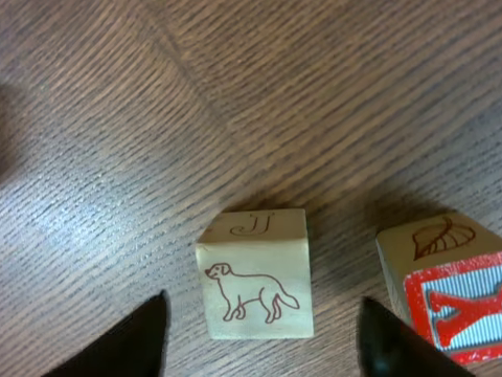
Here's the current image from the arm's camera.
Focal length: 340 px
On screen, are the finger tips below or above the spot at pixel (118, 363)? Above
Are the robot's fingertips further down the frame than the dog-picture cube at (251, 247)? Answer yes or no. Yes
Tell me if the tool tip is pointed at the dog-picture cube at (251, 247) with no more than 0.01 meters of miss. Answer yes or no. No
